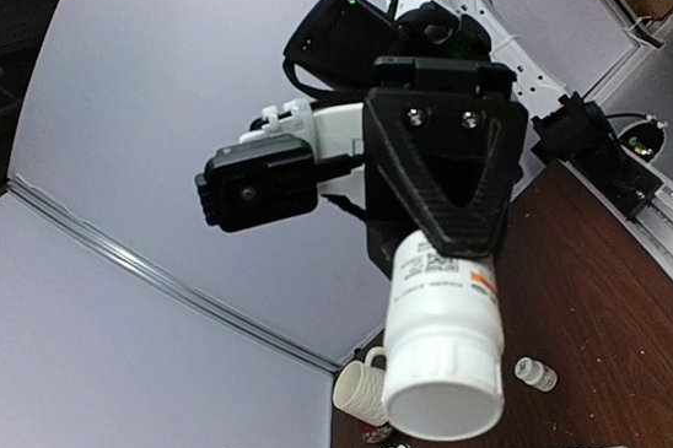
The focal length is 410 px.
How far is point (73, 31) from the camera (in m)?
0.523
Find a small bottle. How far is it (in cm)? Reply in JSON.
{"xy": [529, 370], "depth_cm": 44.3}
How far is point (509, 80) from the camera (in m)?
0.163
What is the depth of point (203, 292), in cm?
89.9
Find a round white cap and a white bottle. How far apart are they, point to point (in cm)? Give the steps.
Round white cap: at (442, 382), depth ≈ 8.8 cm
White bottle: at (445, 335), depth ≈ 9.5 cm
Gap in the image plane ≈ 0.9 cm
Depth gap = 9.5 - 8.8 = 0.7 cm
Straight-line distance = √(gap in the image plane² + depth gap²) = √(0.9² + 0.7²) = 1.1 cm
